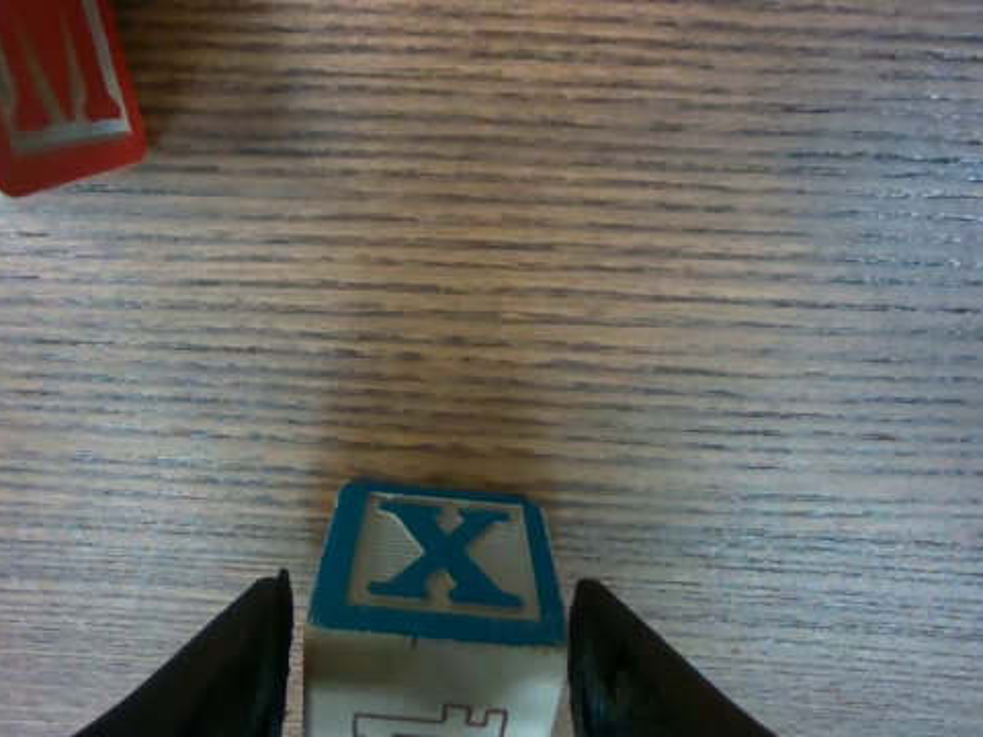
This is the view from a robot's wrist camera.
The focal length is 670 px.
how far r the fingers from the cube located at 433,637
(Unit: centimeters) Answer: 2.2 cm away.
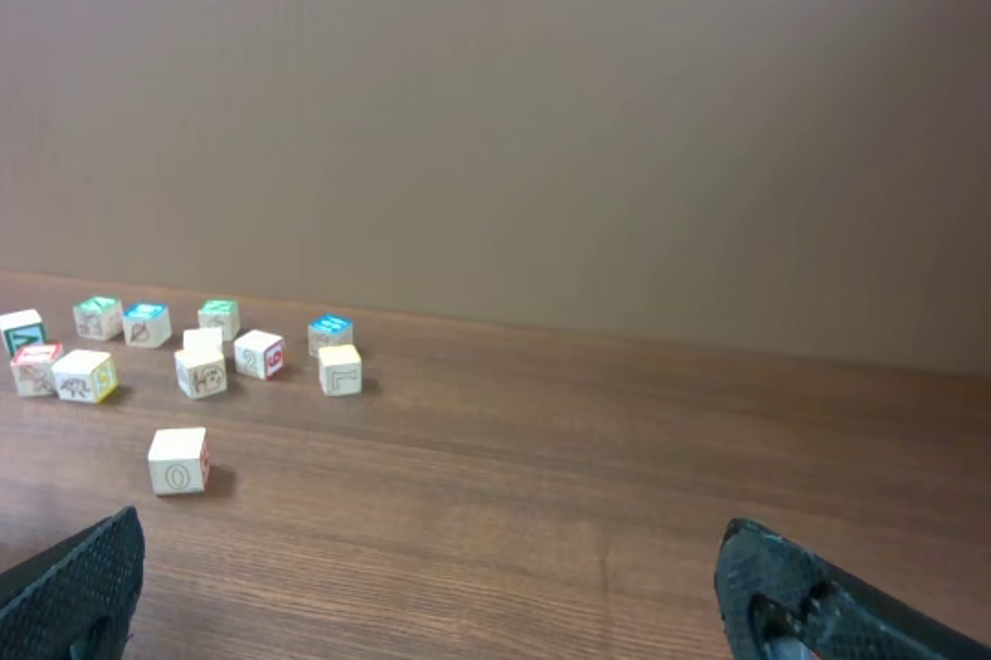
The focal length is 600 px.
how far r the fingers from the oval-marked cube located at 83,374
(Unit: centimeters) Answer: 43.8 cm away.
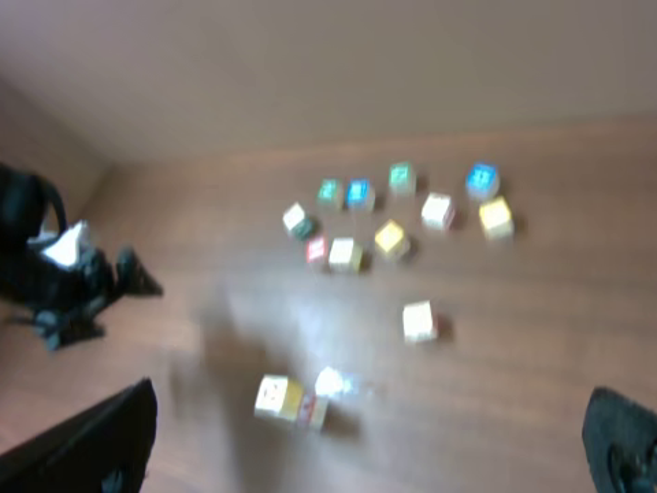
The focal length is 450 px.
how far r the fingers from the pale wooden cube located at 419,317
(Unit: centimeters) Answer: 40.2 cm away.
